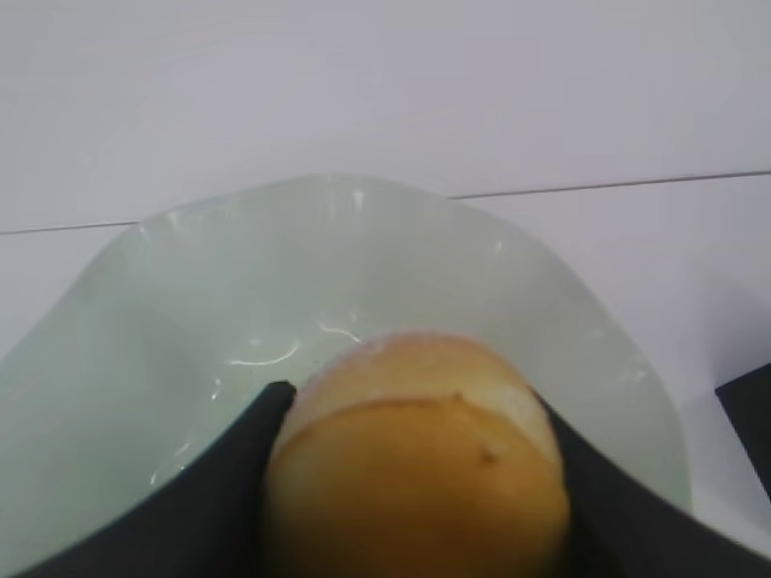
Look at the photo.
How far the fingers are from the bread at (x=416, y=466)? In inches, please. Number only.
1.7
